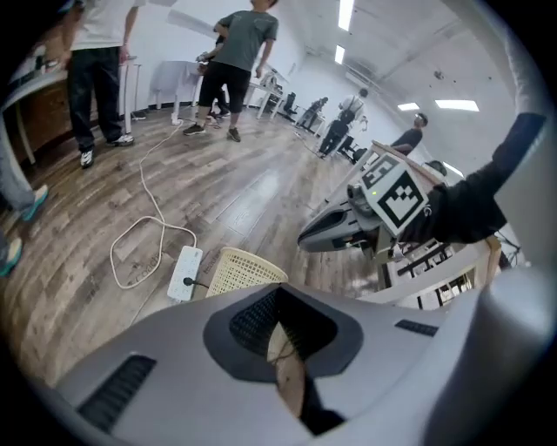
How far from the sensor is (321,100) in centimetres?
382.5

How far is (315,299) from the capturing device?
0.08 metres

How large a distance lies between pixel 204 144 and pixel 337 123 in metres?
2.92

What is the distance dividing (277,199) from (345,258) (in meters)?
0.73

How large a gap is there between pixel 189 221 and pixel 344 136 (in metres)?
3.55

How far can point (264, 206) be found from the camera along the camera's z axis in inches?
36.78

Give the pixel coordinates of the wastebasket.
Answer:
[243, 269]

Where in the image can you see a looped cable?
(138, 235)

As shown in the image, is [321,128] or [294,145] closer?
[294,145]

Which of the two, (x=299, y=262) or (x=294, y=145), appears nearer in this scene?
(x=299, y=262)

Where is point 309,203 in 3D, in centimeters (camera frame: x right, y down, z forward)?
(29.0, -16.0, 123.8)

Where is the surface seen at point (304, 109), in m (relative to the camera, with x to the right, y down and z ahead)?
(1.029, -4.577, 4.421)

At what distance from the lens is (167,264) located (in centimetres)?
44.7

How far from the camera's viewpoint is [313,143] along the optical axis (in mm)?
3598

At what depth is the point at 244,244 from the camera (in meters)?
0.68

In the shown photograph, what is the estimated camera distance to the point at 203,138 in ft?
3.86

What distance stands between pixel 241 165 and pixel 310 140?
3453 mm

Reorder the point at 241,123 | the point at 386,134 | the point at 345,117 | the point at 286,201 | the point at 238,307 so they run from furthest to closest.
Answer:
the point at 386,134
the point at 345,117
the point at 241,123
the point at 286,201
the point at 238,307

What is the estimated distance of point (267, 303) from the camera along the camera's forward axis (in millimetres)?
88

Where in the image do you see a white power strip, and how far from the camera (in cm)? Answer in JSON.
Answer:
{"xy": [184, 273], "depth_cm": 44.1}
